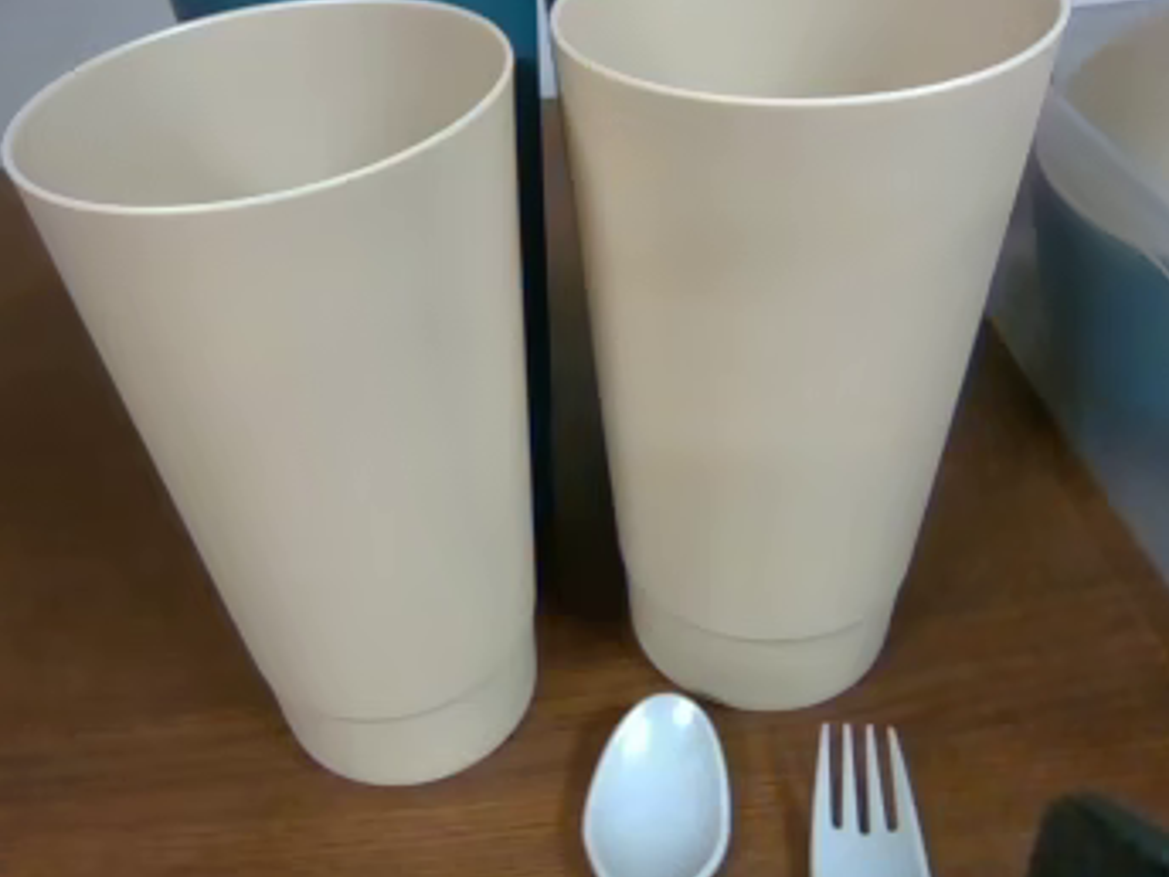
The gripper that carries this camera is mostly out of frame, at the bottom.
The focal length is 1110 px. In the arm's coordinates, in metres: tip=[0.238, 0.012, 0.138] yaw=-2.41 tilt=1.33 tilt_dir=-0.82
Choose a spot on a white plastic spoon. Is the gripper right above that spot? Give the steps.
White plastic spoon: pixel (657, 803)
Going straight down, the gripper lands: below the image
Gap right in the image: about 0.020 m
Gap up in the image: about 0.097 m
Image right, in the arm's axes = (cos(yaw), sin(yaw)) = (cos(-2.41), sin(-2.41)) = (-0.744, -0.668)
Image up, in the arm's axes = (-sin(yaw), cos(yaw)) = (0.668, -0.744)
Move = gap right * image right + gap up * image up = 0.020 * (-0.744, -0.668) + 0.097 * (0.668, -0.744) = (0.050, -0.086) m
Target = tip + move = (0.238, 0.012) + (0.050, -0.086) = (0.288, -0.074) m
Length of the move = sqrt(0.050^2 + (-0.086)^2) = 0.099 m
Lined up (within 0.02 m)? 0.099 >= 0.02, so no
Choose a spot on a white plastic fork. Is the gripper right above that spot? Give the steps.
White plastic fork: pixel (868, 844)
Going straight down, the gripper lands: below the image
Gap right in the image: about 0.066 m
Gap up in the image: about 0.085 m
Image right, in the arm's axes = (cos(yaw), sin(yaw)) = (cos(-2.41), sin(-2.41)) = (-0.744, -0.668)
Image up, in the arm's axes = (-sin(yaw), cos(yaw)) = (0.668, -0.744)
Move = gap right * image right + gap up * image up = 0.066 * (-0.744, -0.668) + 0.085 * (0.668, -0.744) = (0.008, -0.107) m
Target = tip + move = (0.238, 0.012) + (0.008, -0.107) = (0.246, -0.095) m
Length of the move = sqrt(0.008^2 + (-0.107)^2) = 0.107 m
Lined up (within 0.02 m)? 0.107 >= 0.02, so no
